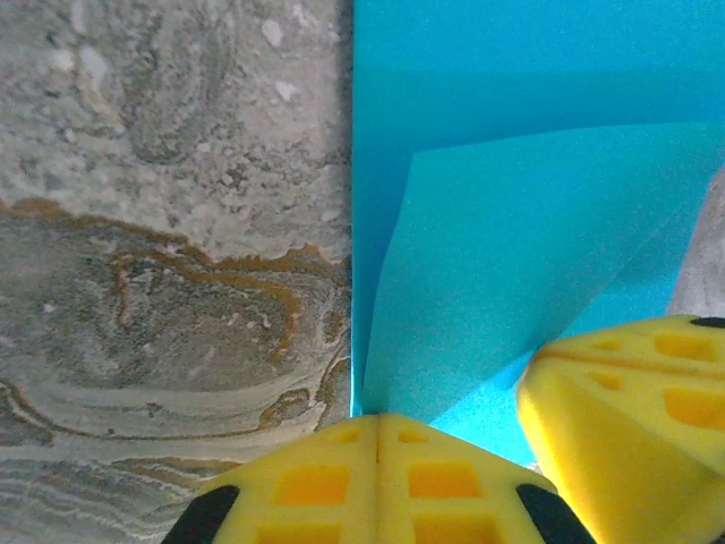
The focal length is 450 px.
point-to-point distance the surface at [479, 37]–the surface at [495, 77] (cm): 0.6
viewer distance to the surface at [495, 77] (cm): 6.8
the surface at [540, 133] depth value (cm): 7.5
the surface at [615, 319] depth value (cm): 11.1
the surface at [153, 275] to the surface at [540, 133] straight line (cm): 6.6
the surface at [557, 169] ↔ the surface at [637, 417] distance (cm): 4.4
